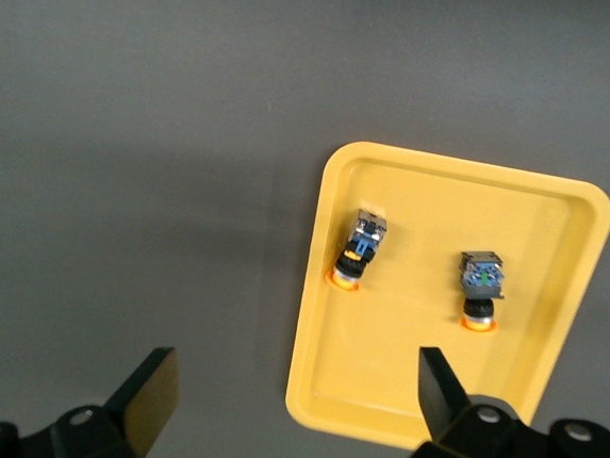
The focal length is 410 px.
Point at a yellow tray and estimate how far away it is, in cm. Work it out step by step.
Position in the image: (445, 207)
Edge pixels: (306, 280), (569, 328)
Size in pixels = √((569 - 306)² + (328 - 280)²) = 267 px
Physical size ≈ 26.4 cm
Distance = focal length × physical size / size in pixels = 410 × 26.4 / 267 = 40.5 cm
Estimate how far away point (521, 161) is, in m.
0.39
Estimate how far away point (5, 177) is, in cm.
45.5
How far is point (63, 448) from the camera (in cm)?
9.6
